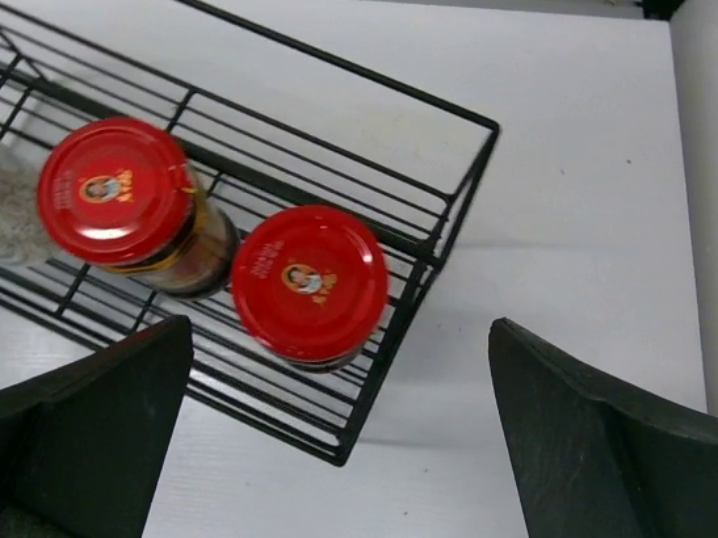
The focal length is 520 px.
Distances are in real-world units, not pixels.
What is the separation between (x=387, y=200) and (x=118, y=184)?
12.72 inches

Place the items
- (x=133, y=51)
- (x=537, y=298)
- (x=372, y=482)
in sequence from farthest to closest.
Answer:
(x=133, y=51) > (x=537, y=298) > (x=372, y=482)

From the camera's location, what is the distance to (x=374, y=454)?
46.1 cm

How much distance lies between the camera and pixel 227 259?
1.029 feet

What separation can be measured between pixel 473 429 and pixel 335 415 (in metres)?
0.126

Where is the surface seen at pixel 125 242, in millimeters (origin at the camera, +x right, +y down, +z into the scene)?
(-97, -11, 213)

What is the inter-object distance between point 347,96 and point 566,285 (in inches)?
11.50

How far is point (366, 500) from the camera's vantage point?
0.452m

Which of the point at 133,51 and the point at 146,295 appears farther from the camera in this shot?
the point at 133,51

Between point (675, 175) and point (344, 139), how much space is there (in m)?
0.345

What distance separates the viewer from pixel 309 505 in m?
0.450

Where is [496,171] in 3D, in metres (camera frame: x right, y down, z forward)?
(0.140, -0.100, 0.523)

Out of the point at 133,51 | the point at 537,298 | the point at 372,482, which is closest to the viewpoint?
the point at 372,482

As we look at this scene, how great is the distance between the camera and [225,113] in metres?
0.524

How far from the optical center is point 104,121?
22.3 centimetres

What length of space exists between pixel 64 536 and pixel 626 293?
0.518 meters

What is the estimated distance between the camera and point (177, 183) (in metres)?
0.218

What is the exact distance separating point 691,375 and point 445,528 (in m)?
0.272

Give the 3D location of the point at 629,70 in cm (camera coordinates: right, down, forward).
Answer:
(29.5, -21.7, 55.4)

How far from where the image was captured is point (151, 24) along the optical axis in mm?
545

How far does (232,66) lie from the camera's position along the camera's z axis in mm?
537

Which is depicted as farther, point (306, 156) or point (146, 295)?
point (306, 156)

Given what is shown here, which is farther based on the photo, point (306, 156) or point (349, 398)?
point (306, 156)
